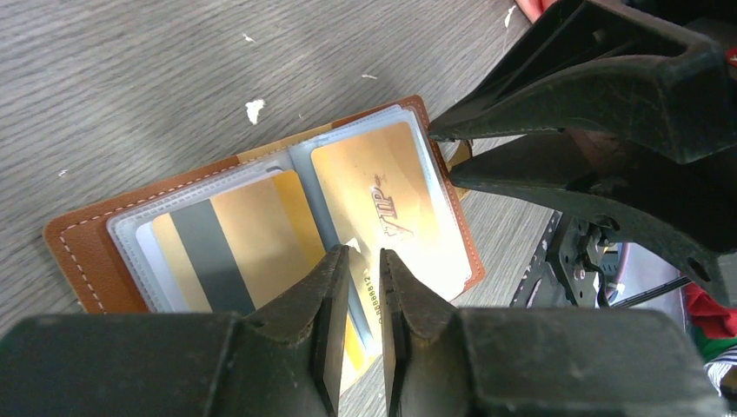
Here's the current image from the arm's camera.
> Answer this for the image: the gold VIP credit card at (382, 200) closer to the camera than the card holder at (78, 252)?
no
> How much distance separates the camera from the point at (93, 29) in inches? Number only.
4.3
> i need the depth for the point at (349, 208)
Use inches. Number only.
5.9
